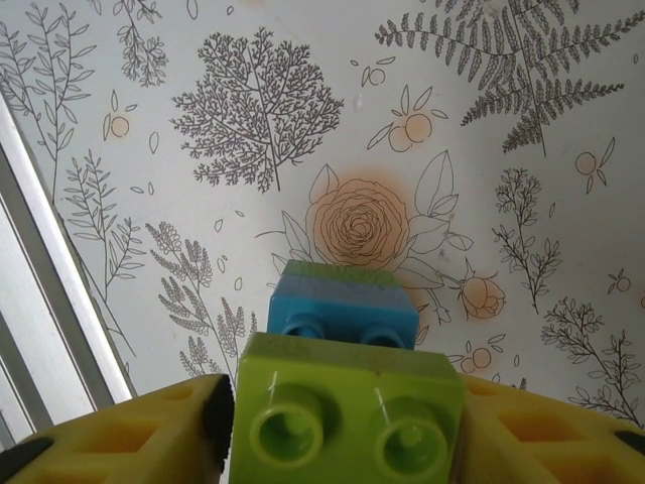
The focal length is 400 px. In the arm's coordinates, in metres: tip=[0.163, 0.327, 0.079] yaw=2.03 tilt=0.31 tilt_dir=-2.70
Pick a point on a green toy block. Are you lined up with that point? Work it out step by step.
Green toy block: at (339, 412)
Where the gripper would land: (330, 391)
Gap right in the picture ≈ 0.001 m
Gap up in the picture ≈ 0.012 m (as if seen from straight overhead; perspective puts the point's pixel below the landing spot)
Picture right, in the arm's axes = (cos(yaw), sin(yaw)) = (cos(2.03), sin(2.03)) = (-0.443, 0.896)
Picture up, in the arm's axes = (-sin(yaw), cos(yaw)) = (-0.896, -0.443)
Move = gap right * picture right + gap up * picture up = 0.001 * (-0.443, 0.896) + 0.012 * (-0.896, -0.443) = (-0.011, -0.004) m
New position = tip + move = (0.163, 0.327) + (-0.011, -0.004) = (0.152, 0.323) m
Length of the move = sqrt((-0.011)^2 + (-0.004)^2) = 0.012 m
Lined up (within 0.02 m)? 0.012 < 0.02, so yes
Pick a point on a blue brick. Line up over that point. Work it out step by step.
Blue brick: at (309, 307)
Where the gripper would land: (330, 391)
Gap right in the picture ≈ -0.005 m
Gap up in the picture ≈ 0.021 m
Picture right, in the arm's axes = (cos(yaw), sin(yaw)) = (cos(2.03), sin(2.03)) = (-0.443, 0.896)
Picture up, in the arm's axes = (-sin(yaw), cos(yaw)) = (-0.896, -0.443)
Move = gap right * picture right + gap up * picture up = -0.005 * (-0.443, 0.896) + 0.021 * (-0.896, -0.443) = (-0.017, -0.014) m
New position = tip + move = (0.163, 0.327) + (-0.017, -0.014) = (0.146, 0.313) m
Length of the move = sqrt((-0.017)^2 + (-0.014)^2) = 0.022 m
Already lined up (within 0.02 m)? 0.022 >= 0.02, so no
